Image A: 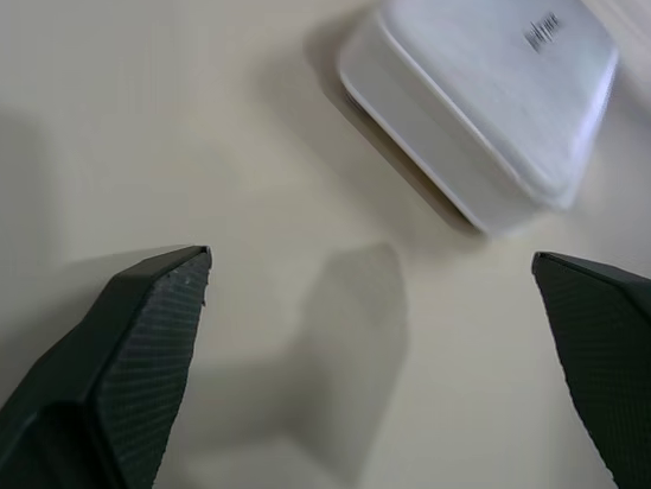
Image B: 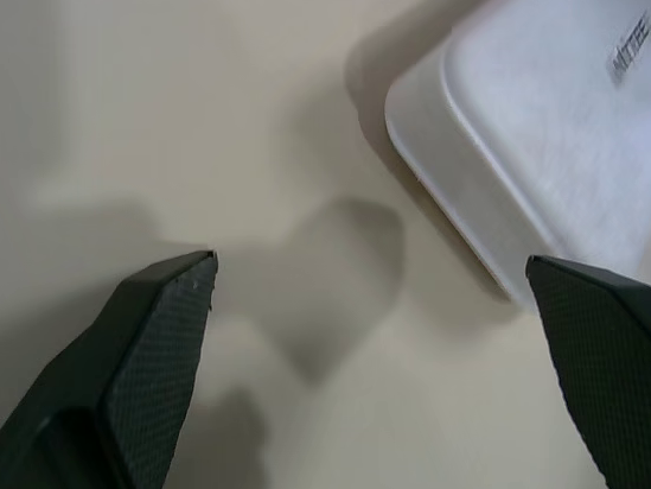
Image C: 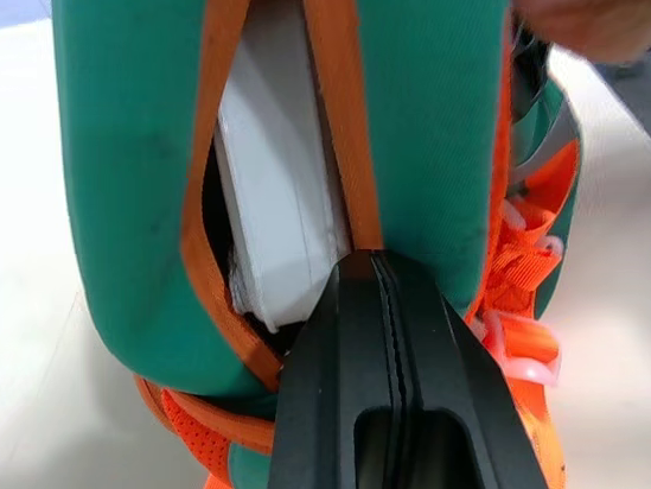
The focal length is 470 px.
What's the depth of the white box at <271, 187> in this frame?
That's 85 mm.
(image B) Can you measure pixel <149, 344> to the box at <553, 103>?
Around 110 mm.
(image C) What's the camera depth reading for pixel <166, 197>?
76 mm, roughly.
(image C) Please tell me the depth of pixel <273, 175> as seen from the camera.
Somewhere near 84 mm.
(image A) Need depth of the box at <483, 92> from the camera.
127 mm.
